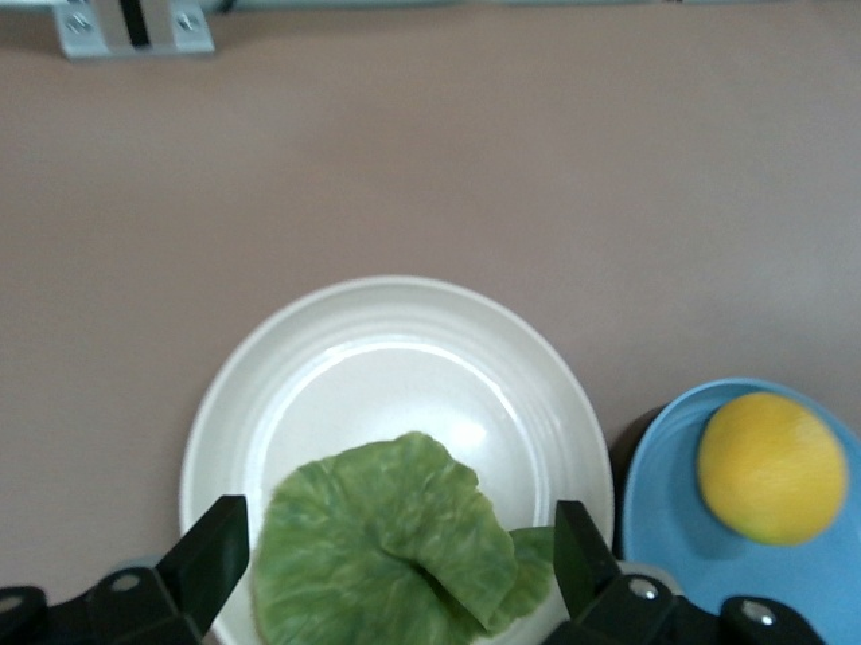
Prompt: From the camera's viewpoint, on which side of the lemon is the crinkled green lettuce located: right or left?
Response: left

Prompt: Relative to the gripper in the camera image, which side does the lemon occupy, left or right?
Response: right

